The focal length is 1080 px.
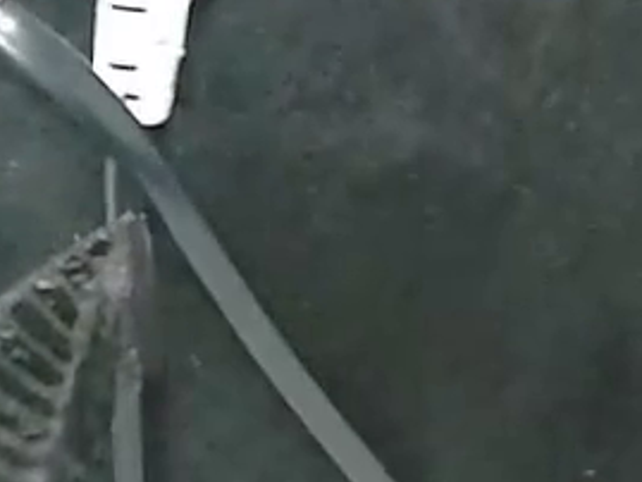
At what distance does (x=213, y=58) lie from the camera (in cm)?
13.4

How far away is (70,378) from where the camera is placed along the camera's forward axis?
3.95 inches

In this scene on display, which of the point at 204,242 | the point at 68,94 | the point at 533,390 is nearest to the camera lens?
the point at 68,94

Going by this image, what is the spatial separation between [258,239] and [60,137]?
29 millimetres

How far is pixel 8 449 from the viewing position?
0.093 metres

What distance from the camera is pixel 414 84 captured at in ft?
0.462

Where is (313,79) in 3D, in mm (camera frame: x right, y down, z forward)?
(-1, -21, 138)

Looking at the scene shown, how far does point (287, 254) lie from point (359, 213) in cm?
1.1

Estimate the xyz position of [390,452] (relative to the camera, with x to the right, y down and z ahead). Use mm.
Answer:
(10, 30, 160)

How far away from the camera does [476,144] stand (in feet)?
0.478

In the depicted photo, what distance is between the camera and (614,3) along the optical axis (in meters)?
0.143

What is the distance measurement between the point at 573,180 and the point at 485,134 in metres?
0.015

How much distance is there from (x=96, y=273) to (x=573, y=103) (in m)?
0.070

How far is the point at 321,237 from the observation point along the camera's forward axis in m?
0.146

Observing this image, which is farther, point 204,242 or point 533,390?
point 533,390

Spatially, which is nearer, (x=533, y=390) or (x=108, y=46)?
(x=108, y=46)

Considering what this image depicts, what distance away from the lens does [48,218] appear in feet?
0.448

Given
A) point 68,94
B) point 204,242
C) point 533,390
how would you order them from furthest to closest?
1. point 533,390
2. point 204,242
3. point 68,94

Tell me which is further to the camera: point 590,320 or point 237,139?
point 590,320

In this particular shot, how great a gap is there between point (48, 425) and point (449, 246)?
0.231 feet

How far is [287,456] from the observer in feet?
0.514

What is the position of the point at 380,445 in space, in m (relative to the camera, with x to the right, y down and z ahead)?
(0.008, 0.029, 0.160)

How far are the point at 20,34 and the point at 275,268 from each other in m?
0.049
